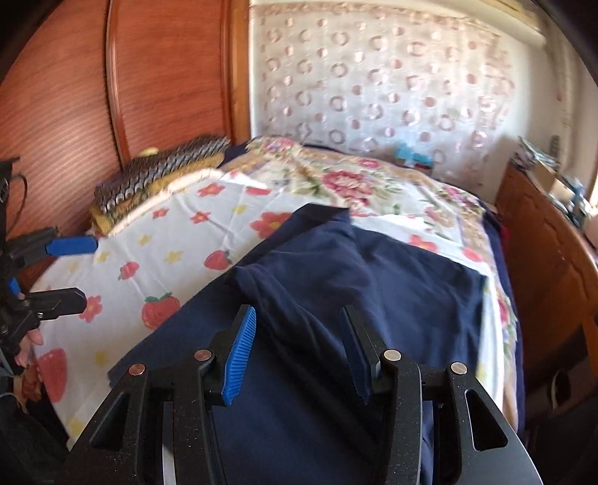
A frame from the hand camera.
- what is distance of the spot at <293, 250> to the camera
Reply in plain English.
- Measured from the camera, the spot at <293, 250> is 22.5 cm away.
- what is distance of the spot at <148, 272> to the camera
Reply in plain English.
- Measured from the camera, the spot at <148, 272> is 24.1 cm away.
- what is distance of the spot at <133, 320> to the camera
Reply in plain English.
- Measured from the camera, the spot at <133, 320> is 19.0 cm away.
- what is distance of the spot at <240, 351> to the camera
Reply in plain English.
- Measured from the camera, the spot at <240, 351> is 8.4 cm away.
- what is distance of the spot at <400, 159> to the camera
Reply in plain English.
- Measured from the camera, the spot at <400, 159> is 153.9 cm away.
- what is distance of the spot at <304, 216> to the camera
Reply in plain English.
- Measured from the camera, the spot at <304, 216> is 29.4 cm away.
